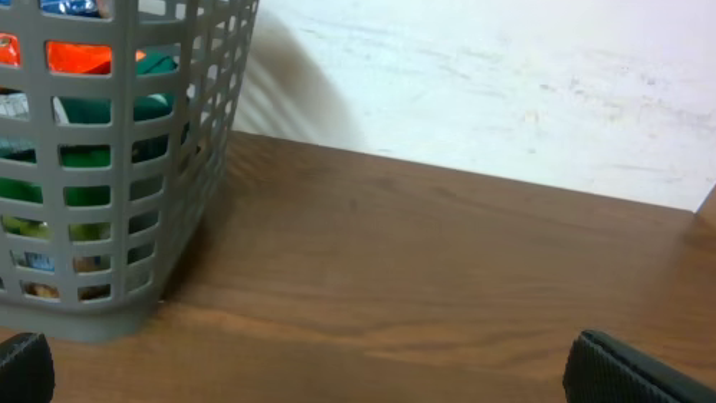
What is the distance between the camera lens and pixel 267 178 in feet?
1.69

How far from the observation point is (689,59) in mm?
589

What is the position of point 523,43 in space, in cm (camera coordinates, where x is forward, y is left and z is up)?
(57.2, -19.4, 18.7)

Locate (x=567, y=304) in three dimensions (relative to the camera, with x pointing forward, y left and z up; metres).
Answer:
(0.432, -0.185, -0.092)

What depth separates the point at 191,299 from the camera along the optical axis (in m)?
0.33

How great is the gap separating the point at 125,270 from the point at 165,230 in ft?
0.10

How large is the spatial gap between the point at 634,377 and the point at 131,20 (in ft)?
0.61

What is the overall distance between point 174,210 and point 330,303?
0.15 metres

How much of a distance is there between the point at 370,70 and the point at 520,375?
385mm

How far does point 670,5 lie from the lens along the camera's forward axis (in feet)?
1.83

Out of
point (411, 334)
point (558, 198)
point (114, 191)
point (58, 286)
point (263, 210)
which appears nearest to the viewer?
point (114, 191)

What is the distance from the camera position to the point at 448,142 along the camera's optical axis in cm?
63.3

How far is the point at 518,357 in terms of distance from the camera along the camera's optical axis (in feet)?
1.18

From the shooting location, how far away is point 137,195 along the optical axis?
23.2 centimetres

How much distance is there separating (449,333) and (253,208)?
0.22 metres

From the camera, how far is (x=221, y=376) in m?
0.28

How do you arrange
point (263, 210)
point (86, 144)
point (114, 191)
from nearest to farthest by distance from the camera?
point (86, 144)
point (114, 191)
point (263, 210)

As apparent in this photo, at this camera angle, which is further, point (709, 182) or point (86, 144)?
point (709, 182)

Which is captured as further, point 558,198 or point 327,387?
point 558,198

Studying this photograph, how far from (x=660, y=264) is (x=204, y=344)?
0.49 metres

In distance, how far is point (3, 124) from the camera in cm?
17.9

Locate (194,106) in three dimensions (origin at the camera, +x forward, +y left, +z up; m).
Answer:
(0.246, 0.089, 0.052)
